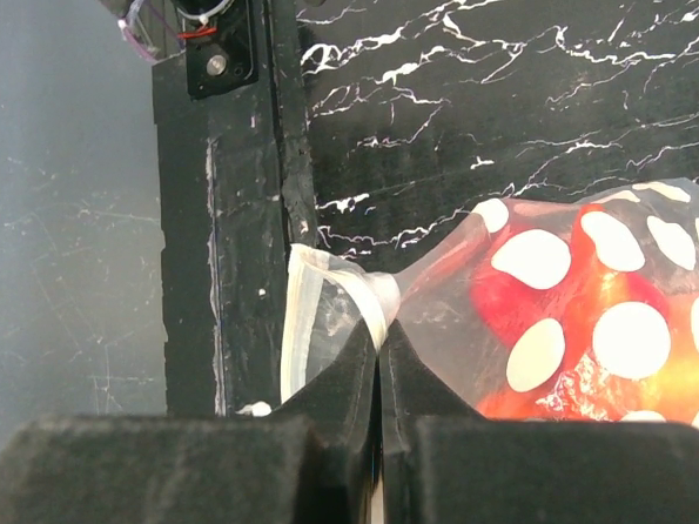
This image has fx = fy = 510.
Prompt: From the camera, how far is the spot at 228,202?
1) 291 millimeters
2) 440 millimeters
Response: 2) 440 millimeters

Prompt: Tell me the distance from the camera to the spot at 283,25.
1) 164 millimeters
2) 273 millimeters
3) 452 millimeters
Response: 3) 452 millimeters

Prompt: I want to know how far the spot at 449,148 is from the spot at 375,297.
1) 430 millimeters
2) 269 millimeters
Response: 2) 269 millimeters

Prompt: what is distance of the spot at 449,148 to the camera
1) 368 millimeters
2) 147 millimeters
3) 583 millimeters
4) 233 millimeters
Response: 1) 368 millimeters

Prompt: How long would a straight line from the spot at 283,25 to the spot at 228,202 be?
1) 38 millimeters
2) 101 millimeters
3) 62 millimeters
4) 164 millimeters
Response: 4) 164 millimeters

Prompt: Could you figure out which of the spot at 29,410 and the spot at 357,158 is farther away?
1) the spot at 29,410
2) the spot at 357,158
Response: 1) the spot at 29,410

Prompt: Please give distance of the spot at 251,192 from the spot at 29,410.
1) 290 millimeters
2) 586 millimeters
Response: 1) 290 millimeters

